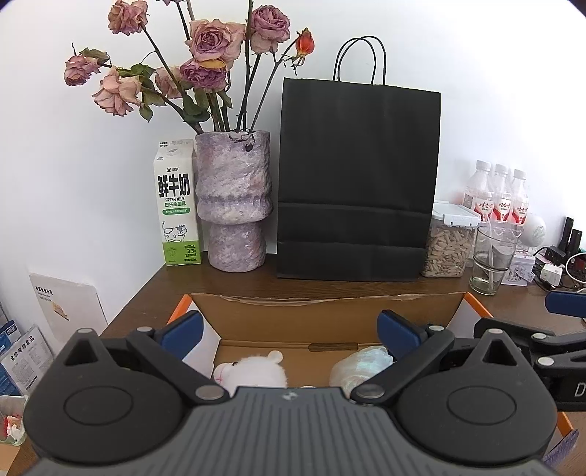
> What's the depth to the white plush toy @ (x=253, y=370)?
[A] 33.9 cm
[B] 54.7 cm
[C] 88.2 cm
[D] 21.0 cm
D
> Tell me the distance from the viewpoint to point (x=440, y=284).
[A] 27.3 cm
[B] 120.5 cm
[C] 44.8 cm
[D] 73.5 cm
C
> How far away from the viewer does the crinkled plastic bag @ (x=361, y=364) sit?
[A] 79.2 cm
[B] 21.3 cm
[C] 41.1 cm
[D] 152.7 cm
B
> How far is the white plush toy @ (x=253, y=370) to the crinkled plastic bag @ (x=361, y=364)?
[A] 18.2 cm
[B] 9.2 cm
B
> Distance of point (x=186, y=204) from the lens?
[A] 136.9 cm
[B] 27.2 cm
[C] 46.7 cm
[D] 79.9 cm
C
